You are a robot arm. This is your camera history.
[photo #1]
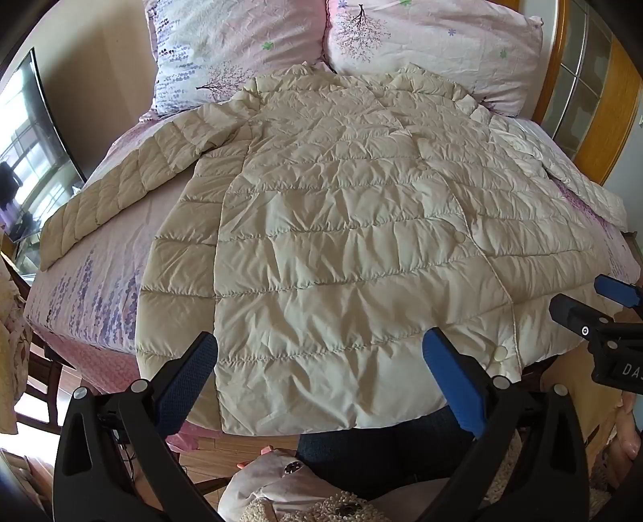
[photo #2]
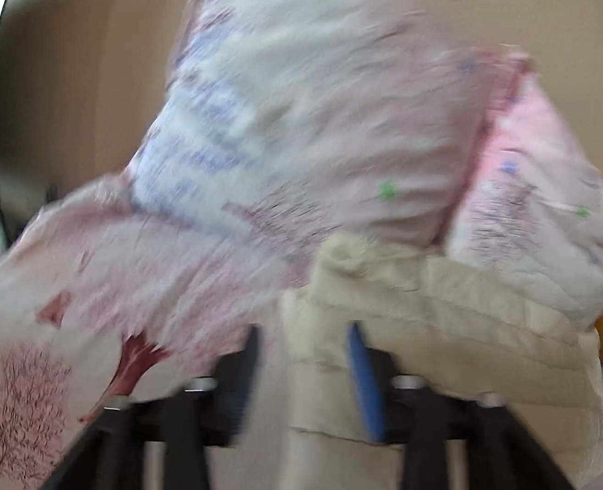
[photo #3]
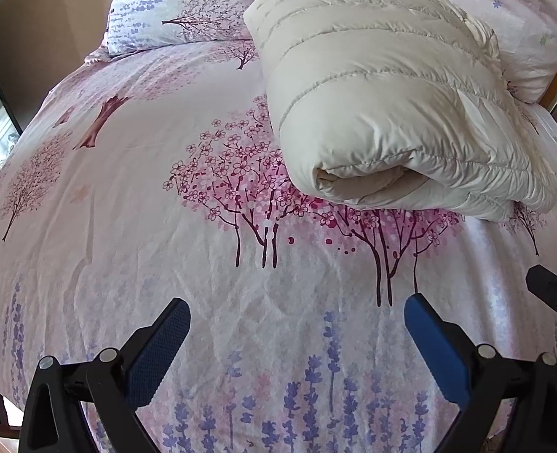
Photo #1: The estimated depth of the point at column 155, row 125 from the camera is 41.7 centimeters.
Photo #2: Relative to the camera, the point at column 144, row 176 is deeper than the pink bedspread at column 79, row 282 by 8.6 centimeters.
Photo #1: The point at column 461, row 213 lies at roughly 18.0 centimeters from the camera.
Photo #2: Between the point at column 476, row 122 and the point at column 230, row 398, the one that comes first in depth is the point at column 230, row 398.
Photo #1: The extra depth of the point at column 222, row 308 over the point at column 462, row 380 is 8.2 centimeters.
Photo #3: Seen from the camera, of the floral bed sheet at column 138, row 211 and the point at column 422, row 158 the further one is the floral bed sheet at column 138, row 211.
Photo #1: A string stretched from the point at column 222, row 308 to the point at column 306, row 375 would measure 6.8 centimeters.
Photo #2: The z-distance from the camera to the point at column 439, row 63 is 24.3 centimeters.
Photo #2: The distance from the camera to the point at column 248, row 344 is 10.0 centimeters.
